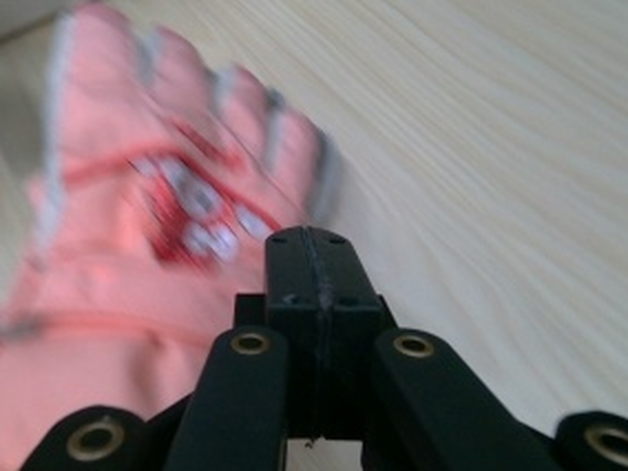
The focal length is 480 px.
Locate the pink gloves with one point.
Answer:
(142, 286)

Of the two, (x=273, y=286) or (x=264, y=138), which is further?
(x=264, y=138)

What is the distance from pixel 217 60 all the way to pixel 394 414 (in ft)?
0.908

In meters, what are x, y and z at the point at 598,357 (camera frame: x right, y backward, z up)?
(0.119, -0.218, -0.051)

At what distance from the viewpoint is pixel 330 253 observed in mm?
95

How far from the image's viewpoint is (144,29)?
310 mm

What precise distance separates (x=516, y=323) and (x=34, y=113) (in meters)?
0.283

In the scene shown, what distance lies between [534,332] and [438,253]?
5.2 cm

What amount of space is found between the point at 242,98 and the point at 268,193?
54 millimetres

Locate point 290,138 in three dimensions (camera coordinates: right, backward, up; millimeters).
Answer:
(-11, -223, 45)

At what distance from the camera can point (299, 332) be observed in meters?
0.076

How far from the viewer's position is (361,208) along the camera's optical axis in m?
0.247

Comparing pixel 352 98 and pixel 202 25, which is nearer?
pixel 352 98

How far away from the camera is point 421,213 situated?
0.813 ft

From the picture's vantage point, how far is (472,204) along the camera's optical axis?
252 millimetres

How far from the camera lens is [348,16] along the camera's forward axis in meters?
0.319

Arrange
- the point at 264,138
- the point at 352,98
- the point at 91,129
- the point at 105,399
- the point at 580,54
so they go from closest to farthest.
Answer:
1. the point at 105,399
2. the point at 91,129
3. the point at 264,138
4. the point at 352,98
5. the point at 580,54

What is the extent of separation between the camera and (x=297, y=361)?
77 millimetres
